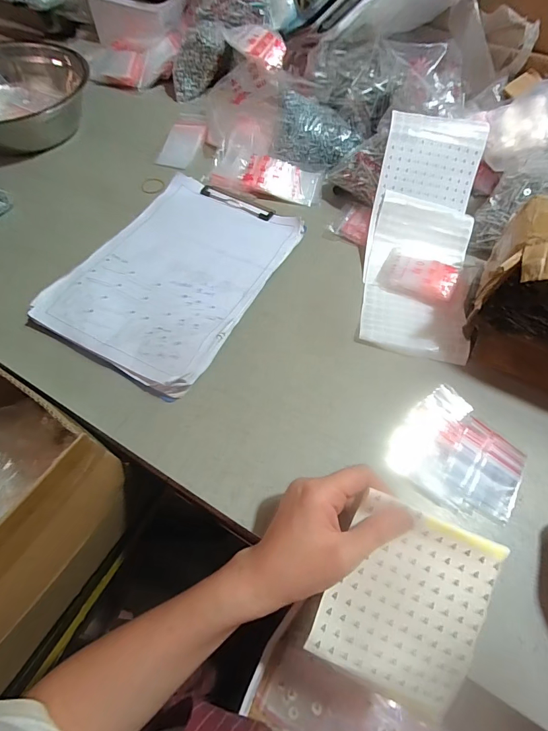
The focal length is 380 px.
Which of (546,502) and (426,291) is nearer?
(546,502)

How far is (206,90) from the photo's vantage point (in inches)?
26.00

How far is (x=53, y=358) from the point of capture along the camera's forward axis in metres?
0.411

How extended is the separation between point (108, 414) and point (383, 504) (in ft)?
0.914

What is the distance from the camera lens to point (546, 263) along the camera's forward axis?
33.3 centimetres

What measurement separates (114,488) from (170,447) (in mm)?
83

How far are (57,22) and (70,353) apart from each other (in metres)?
0.959

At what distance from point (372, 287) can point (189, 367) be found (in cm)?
25.2

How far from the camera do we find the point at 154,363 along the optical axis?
399 millimetres

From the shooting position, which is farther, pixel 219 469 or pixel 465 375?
pixel 465 375

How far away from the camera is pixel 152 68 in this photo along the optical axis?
2.187 ft

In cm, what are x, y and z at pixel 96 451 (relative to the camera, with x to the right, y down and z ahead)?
(-16.8, 8.1, 35.6)

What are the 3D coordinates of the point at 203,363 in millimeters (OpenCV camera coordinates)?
(-76, -2, 402)

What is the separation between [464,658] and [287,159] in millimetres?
607

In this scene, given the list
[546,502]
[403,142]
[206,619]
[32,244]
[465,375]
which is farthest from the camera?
[32,244]

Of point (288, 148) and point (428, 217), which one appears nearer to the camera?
point (428, 217)

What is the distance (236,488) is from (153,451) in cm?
9.2

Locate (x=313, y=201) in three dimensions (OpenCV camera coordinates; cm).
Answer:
(5.8, -24.0, 54.9)

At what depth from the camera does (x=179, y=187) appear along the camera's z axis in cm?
54.1

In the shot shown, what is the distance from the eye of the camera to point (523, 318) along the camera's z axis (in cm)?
43.1

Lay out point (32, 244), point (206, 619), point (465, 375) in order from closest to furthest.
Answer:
1. point (206, 619)
2. point (465, 375)
3. point (32, 244)

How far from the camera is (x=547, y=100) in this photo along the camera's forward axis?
0.480 metres

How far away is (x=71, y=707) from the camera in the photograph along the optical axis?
0.930ft
